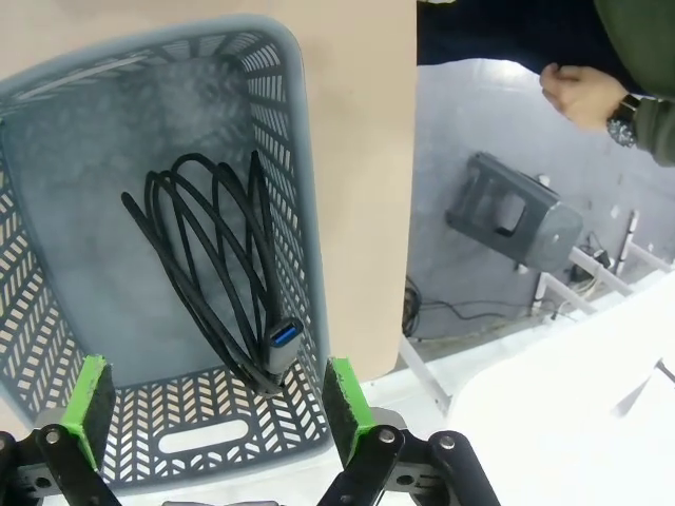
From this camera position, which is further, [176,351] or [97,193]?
[176,351]

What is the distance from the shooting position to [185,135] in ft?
0.86

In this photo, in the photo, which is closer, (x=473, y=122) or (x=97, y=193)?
(x=97, y=193)

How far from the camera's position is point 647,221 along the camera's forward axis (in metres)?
1.84

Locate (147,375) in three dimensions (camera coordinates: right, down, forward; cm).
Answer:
(-19.9, 12.0, 35.2)

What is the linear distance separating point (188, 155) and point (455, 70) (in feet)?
3.82

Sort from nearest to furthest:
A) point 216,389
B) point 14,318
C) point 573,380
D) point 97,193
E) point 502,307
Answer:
point 14,318 → point 97,193 → point 216,389 → point 573,380 → point 502,307

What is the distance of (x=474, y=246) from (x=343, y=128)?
4.441ft

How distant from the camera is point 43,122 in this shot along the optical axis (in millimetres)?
213

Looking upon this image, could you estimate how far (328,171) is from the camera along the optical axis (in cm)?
30.8

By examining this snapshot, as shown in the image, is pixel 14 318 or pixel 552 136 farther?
pixel 552 136

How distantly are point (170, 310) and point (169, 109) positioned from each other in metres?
0.18

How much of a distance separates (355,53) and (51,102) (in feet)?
0.77

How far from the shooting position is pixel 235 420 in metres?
0.32

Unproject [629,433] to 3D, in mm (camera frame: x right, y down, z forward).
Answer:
(1296, 772, 1213)

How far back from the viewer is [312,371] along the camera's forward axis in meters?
0.29

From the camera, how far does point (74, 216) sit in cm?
25.9

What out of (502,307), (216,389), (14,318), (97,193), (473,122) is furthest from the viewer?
(502,307)

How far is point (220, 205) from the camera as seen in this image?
0.978ft

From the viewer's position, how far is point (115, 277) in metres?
0.30

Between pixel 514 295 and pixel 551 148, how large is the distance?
74.1 centimetres

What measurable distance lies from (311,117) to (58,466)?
0.27m

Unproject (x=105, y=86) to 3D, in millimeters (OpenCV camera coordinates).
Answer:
(-167, -125, 220)
